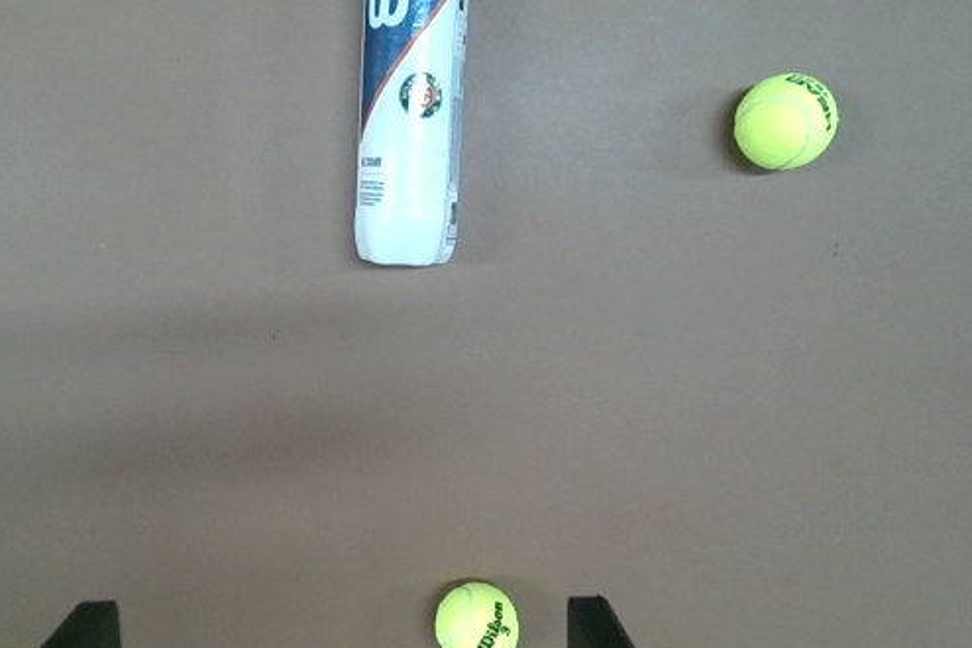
Input: Depth of the can at pixel (415, 34) from the viewer in inches? Roughly is fine. Return JSON.
Output: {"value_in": 20}
Input: wrist camera vertical offset from the gripper's centerline to the can at pixel (415, 34)
(Unit: inches) Roughly is fine. Return JSON. Positive means up.
Output: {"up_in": 8}
Input: What lateral correction lines the TCP up with the can at pixel (415, 34) in inches? Roughly is fine. Return JSON. Count left as positive.
Output: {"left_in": -1}
